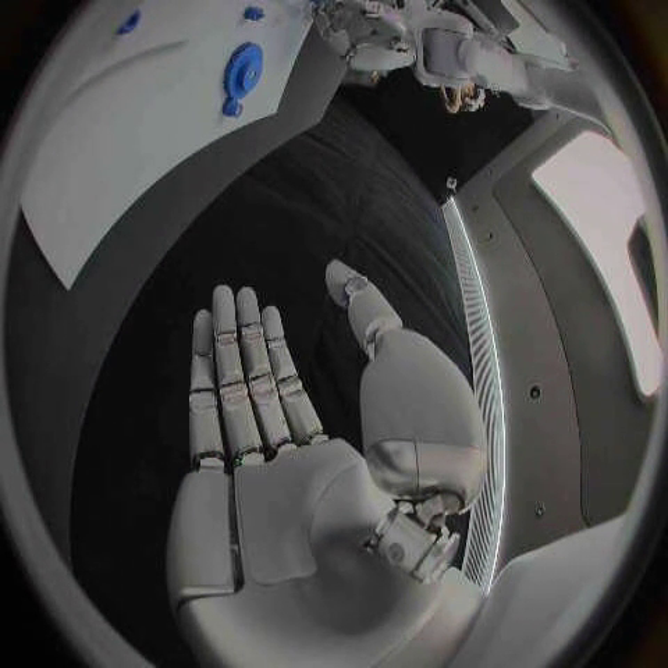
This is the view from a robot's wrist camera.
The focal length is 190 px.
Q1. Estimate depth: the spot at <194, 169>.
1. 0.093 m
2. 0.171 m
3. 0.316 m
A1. 2

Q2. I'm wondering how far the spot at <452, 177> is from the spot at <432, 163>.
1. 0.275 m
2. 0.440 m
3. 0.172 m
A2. 2

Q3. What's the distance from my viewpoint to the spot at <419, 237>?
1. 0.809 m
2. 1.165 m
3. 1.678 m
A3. 3

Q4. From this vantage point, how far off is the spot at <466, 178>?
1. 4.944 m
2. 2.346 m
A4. 2

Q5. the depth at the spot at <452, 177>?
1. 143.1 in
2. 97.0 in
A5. 2

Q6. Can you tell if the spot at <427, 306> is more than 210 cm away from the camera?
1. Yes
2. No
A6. 2

